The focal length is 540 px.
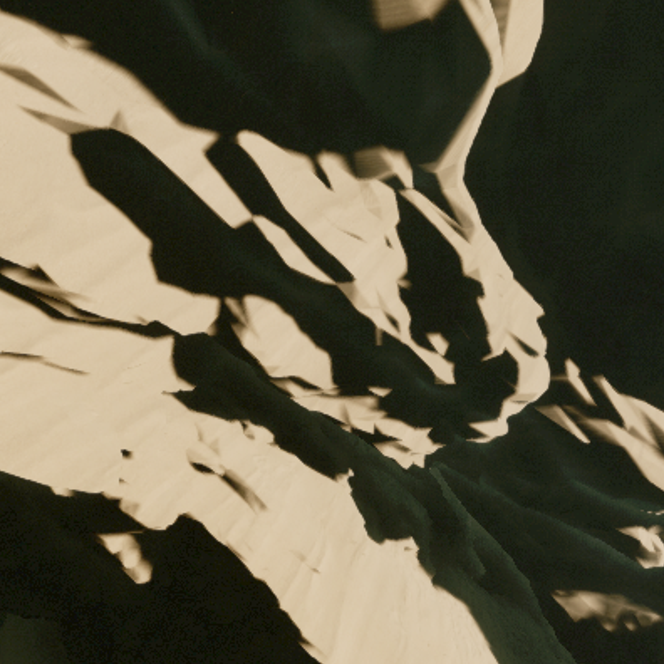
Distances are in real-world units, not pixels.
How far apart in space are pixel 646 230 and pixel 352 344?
1193 centimetres

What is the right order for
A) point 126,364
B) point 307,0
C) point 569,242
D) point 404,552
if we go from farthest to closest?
1. point 404,552
2. point 569,242
3. point 126,364
4. point 307,0

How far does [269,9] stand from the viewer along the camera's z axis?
8.46 metres

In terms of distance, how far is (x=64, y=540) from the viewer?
47.9 feet

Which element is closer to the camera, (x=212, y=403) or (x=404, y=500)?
(x=212, y=403)

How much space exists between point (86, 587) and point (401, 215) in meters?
12.1

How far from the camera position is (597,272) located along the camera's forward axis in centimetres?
1849

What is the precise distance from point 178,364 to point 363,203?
549 centimetres

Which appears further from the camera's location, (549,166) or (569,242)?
(569,242)

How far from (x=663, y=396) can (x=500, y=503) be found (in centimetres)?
956

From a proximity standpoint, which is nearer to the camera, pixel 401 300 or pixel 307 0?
pixel 307 0

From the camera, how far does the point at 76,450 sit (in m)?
9.50

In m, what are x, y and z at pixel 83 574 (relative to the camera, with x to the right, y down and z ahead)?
(-6.04, 5.98, 14.46)

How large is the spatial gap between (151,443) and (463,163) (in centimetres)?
907

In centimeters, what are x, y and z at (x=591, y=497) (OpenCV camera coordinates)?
(997, 630, 1962)

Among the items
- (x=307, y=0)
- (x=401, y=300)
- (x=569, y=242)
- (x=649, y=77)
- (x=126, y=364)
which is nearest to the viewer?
(x=307, y=0)

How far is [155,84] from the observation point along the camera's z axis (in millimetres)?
9311

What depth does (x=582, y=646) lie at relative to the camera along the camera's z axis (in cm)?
2043

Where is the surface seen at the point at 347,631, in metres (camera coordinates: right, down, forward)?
(0.50, 7.54, 13.89)

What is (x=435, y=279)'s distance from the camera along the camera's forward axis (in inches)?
520

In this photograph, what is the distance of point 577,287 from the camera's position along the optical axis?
17928mm

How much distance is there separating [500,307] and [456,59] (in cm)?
709

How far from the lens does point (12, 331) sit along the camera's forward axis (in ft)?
30.4
